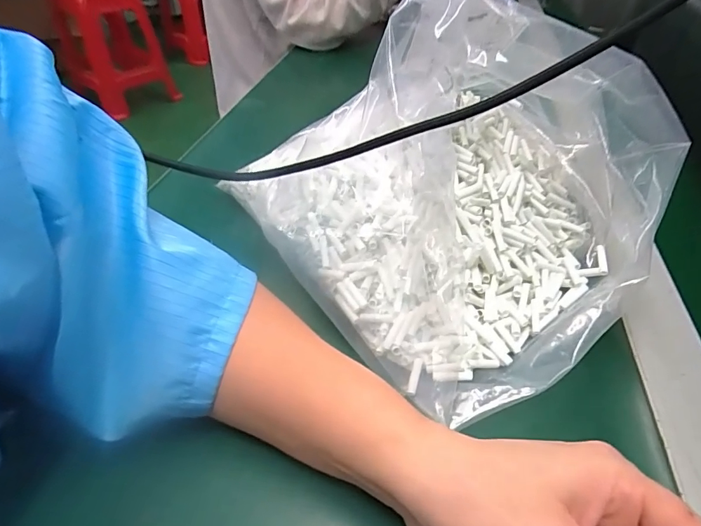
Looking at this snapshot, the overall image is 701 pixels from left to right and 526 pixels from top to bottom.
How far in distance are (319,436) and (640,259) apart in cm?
21.2

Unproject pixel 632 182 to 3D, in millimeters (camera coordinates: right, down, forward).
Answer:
(187, -53, 281)

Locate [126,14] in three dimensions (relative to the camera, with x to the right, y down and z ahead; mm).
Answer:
(-1037, -1159, 2162)

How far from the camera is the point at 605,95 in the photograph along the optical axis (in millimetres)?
285

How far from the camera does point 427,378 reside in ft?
0.849

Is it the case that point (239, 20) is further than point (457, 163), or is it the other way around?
point (239, 20)

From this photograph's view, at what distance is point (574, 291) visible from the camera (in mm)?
289

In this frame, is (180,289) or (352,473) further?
(180,289)

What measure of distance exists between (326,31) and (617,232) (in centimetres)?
55.5

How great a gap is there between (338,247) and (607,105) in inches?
8.10

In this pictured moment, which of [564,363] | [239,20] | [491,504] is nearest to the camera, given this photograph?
[491,504]

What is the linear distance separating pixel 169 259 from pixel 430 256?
0.148 m

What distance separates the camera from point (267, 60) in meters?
0.822

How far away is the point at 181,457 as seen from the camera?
0.240m

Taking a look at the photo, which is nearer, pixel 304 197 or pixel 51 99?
pixel 51 99

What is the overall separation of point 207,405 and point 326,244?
122 millimetres

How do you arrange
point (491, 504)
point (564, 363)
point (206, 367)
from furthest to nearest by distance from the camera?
point (564, 363)
point (206, 367)
point (491, 504)

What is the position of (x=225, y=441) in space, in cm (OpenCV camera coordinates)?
(-6.6, 9.4, 24.2)

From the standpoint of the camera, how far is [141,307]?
8.50 inches

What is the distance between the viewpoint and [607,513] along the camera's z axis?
157 mm

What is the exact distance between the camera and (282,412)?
8.07 inches

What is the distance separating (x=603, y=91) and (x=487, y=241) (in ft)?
0.409

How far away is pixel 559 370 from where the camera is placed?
23.9cm
